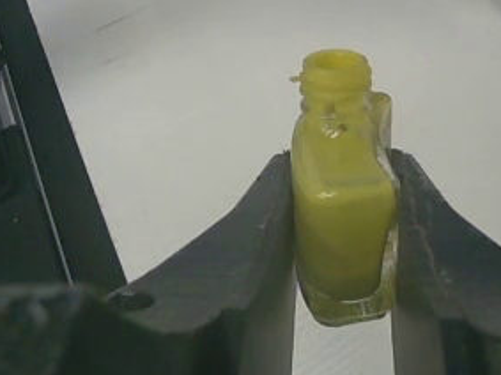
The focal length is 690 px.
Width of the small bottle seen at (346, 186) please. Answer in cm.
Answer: I'd put it at 1.7 cm.
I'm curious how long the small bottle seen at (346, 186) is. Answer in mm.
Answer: Approximately 48 mm.
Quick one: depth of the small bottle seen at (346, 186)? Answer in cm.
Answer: It's roughly 11.1 cm from the lens.
